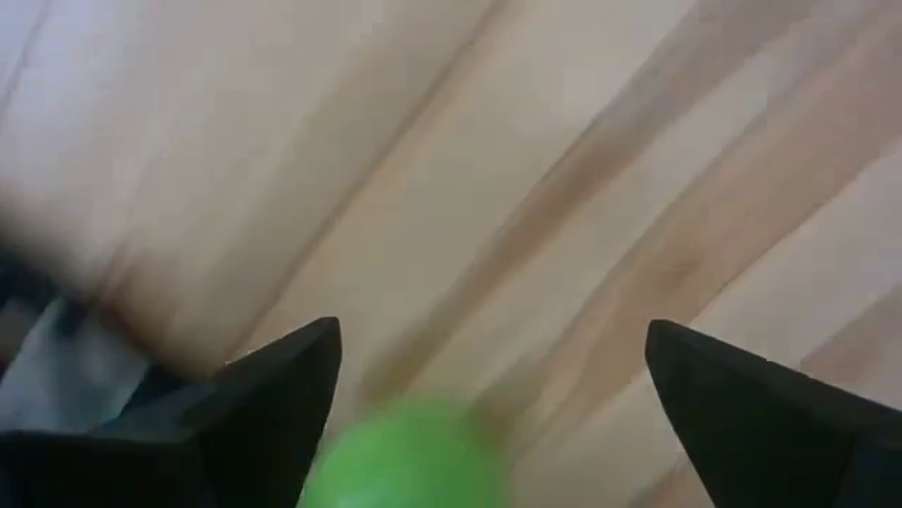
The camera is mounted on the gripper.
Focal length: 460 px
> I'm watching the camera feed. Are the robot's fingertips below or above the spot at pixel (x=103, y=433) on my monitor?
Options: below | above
above
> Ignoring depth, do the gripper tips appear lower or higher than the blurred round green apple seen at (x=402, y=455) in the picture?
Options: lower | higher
higher
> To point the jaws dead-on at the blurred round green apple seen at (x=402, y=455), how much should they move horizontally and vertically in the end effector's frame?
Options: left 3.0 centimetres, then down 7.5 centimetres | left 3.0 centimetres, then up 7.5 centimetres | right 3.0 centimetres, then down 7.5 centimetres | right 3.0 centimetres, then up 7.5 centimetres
left 3.0 centimetres, then down 7.5 centimetres
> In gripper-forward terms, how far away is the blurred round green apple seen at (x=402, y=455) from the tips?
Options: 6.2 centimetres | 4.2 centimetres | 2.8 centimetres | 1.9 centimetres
4.2 centimetres
